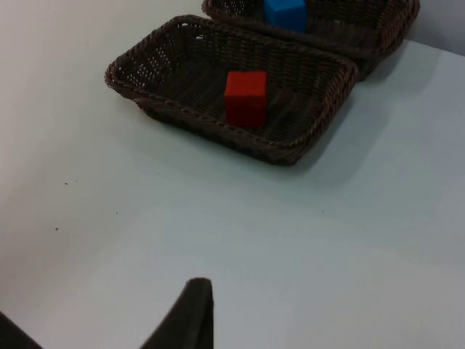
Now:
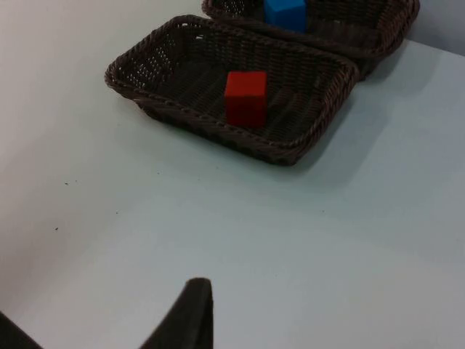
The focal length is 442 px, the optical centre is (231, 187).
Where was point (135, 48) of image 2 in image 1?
[135, 48]
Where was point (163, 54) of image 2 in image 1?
[163, 54]
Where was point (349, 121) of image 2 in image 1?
[349, 121]
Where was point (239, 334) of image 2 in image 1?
[239, 334]
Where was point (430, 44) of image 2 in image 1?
[430, 44]
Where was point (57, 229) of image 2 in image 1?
[57, 229]
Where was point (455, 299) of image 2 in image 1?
[455, 299]
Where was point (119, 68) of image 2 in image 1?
[119, 68]
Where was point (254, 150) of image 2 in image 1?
[254, 150]
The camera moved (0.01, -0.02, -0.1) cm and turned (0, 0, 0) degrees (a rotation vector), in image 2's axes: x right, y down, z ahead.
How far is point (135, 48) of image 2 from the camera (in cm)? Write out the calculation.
In image 1: (135, 48)
Lens distortion: small
Without the rotation = (135, 48) rotated by (0, 0, 0) degrees = (135, 48)
Disparity in x = 135 - 135 = 0 px, too small to triangulate
Depth by eye ≈ 60.7 cm
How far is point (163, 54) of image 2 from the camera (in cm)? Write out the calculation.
In image 1: (163, 54)
Lens distortion: small
Without the rotation = (163, 54) rotated by (0, 0, 0) degrees = (163, 54)
Disparity in x = 163 - 163 = 0 px, too small to triangulate
Depth by eye ≈ 63.9 cm
